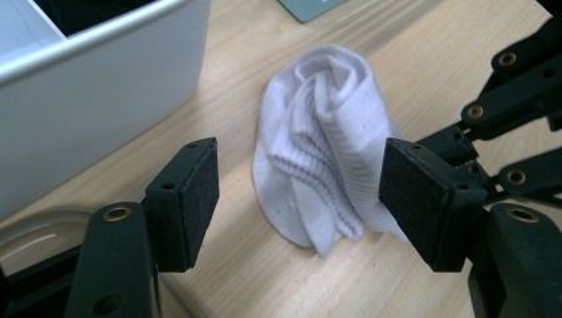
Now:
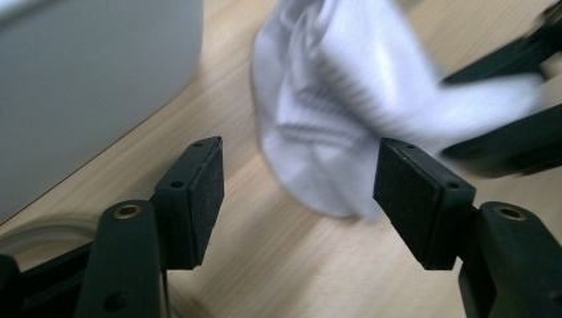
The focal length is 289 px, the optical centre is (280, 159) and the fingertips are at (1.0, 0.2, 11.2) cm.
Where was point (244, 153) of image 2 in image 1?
[230, 161]
